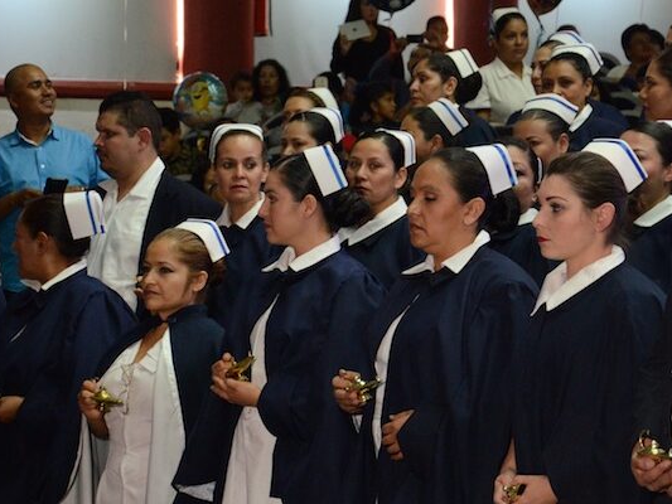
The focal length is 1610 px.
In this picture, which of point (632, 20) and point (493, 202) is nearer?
point (493, 202)

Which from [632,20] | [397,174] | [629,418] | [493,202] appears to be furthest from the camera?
[632,20]

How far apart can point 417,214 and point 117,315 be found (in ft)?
5.18

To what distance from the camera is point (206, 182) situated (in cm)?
831

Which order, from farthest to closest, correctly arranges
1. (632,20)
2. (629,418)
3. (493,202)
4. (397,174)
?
(632,20), (397,174), (493,202), (629,418)

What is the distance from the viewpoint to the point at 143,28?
13.7 m

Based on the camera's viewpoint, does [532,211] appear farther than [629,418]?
Yes

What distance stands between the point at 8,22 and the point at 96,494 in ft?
26.1

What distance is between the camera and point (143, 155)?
21.5 ft

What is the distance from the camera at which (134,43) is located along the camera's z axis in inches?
539

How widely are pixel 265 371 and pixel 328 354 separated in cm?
30

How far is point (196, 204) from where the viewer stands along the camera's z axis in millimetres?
6444

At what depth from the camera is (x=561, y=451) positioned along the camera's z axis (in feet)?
13.3

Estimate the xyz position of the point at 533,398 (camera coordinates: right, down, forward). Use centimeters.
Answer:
(52, 38, 421)

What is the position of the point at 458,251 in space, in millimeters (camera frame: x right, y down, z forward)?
(352, -2, 4636)

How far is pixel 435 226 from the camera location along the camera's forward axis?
4.63 meters

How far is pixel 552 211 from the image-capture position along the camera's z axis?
424 cm

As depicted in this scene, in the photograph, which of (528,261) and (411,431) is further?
(528,261)

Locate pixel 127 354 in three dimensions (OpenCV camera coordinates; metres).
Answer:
(-0.72, 0.36, 5.56)

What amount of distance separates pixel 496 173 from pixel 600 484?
109cm

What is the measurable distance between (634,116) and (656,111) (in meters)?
2.44

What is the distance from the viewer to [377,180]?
5.59 meters

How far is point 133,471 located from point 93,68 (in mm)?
8452
